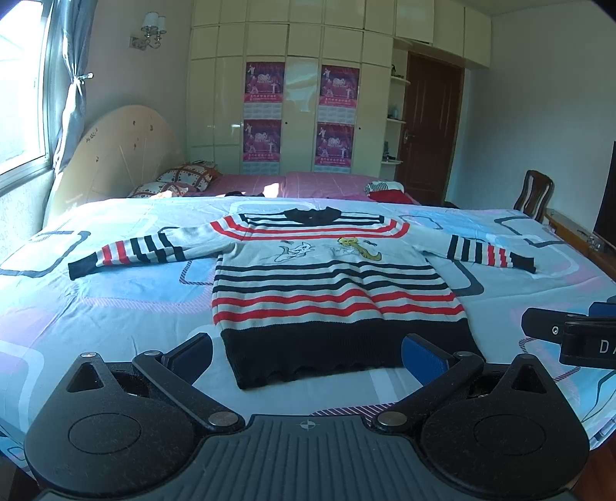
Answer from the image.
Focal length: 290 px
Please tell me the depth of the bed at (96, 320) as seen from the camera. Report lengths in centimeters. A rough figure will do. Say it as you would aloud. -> thirty-six centimetres
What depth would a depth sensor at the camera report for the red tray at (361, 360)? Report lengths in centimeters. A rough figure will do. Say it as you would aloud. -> not visible
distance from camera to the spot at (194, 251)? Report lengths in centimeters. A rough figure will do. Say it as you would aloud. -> fifty-four centimetres
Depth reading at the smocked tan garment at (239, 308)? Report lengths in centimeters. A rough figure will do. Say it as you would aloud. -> not found
